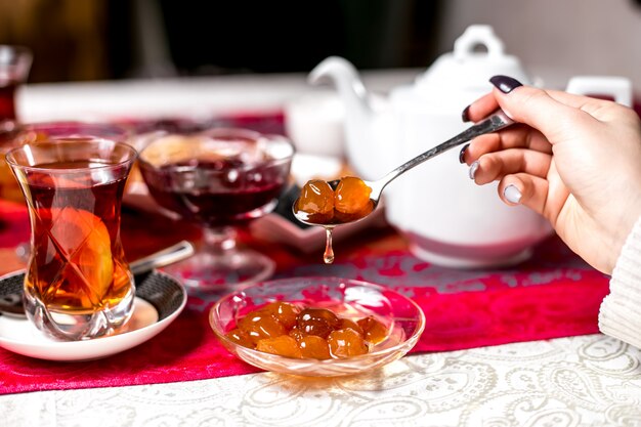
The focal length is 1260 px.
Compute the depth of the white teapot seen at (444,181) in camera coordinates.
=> In this image, the depth of the white teapot seen at (444,181) is roughly 720 mm.
